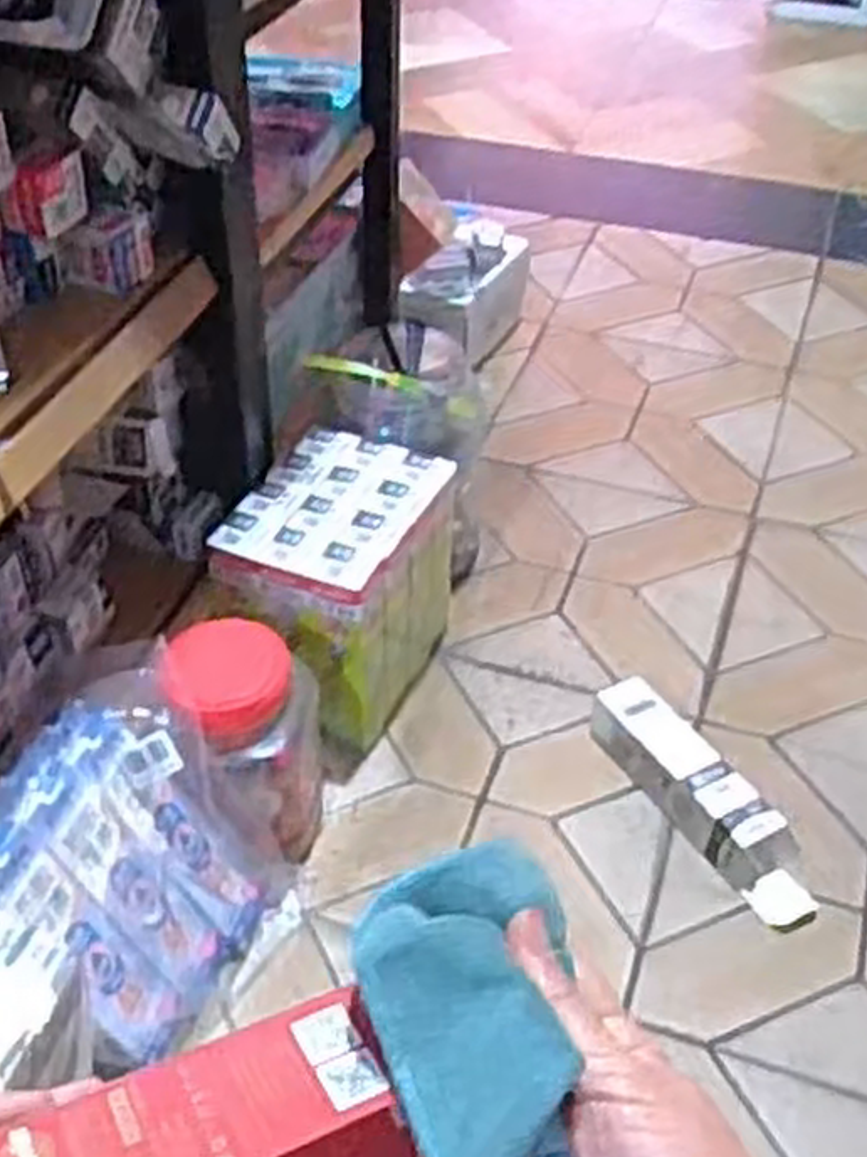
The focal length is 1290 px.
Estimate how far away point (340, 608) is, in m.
1.009
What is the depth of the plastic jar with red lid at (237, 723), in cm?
95.7
